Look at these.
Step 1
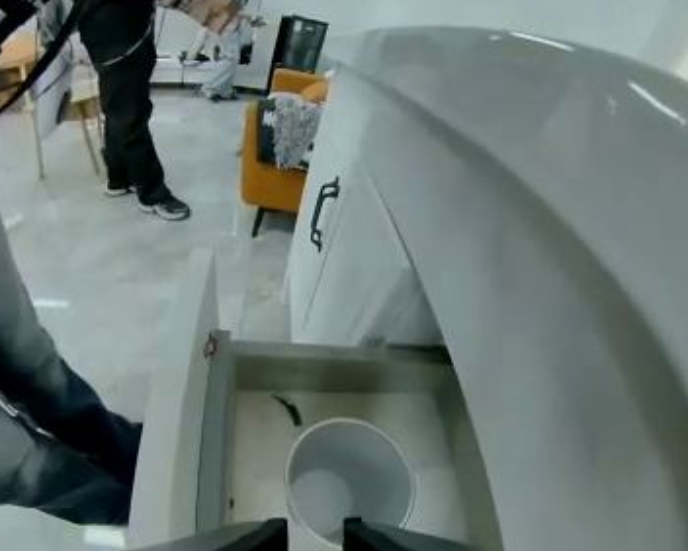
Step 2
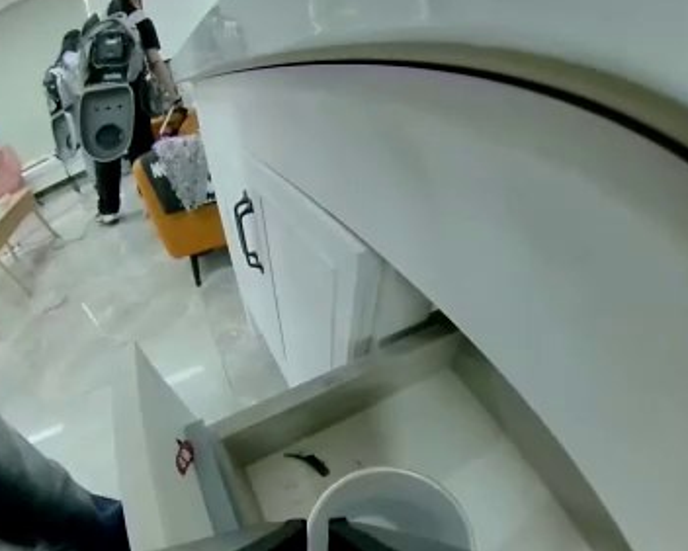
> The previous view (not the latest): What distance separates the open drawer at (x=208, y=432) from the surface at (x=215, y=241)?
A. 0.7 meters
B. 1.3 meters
B
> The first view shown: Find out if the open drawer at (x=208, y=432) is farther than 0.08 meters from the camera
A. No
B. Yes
B
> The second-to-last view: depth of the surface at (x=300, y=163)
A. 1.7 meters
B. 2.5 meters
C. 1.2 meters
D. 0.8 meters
C
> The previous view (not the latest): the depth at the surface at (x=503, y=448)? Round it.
0.1 meters
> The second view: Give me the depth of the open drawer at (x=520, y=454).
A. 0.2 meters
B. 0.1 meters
A
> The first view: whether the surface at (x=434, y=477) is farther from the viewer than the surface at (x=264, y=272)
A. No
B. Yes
A
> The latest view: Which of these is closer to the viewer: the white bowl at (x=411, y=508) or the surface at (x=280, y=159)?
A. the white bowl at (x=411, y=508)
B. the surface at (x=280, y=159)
A
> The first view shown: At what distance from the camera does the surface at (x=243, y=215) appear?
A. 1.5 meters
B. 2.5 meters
A
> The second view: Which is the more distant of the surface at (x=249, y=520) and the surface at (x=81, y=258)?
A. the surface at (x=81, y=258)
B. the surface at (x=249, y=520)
A
